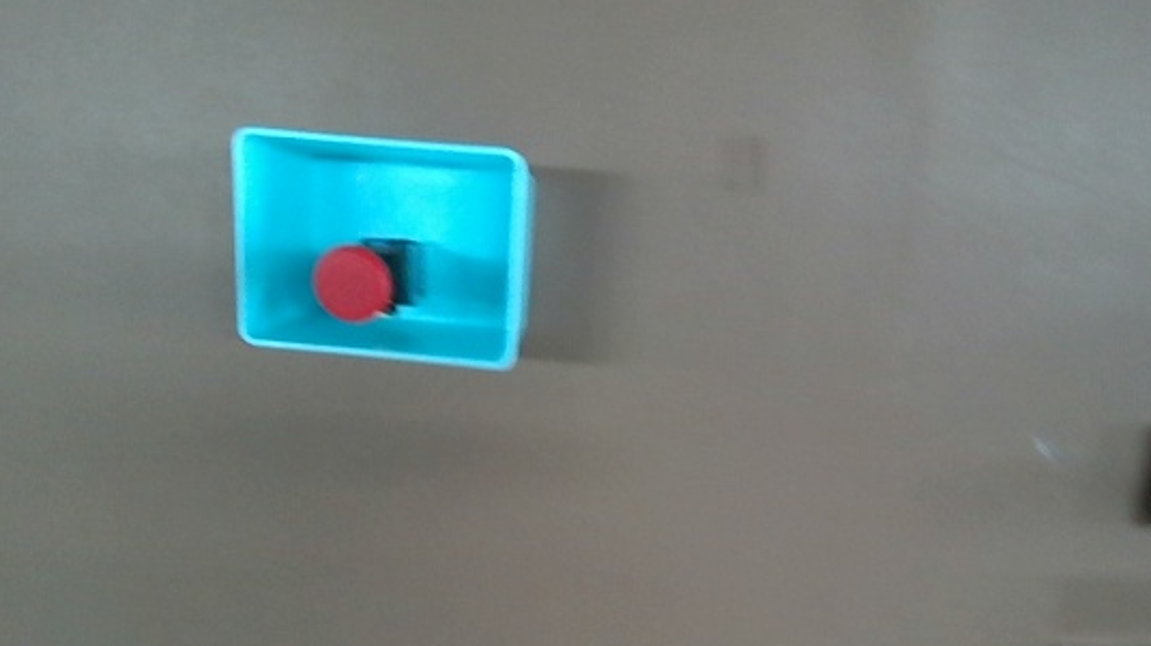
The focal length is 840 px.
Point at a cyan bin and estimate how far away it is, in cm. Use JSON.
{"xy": [490, 344], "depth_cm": 46.2}
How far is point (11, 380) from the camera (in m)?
0.521
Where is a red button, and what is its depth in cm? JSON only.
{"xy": [353, 284], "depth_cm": 42.0}
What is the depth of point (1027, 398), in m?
0.487
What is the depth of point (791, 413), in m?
0.498
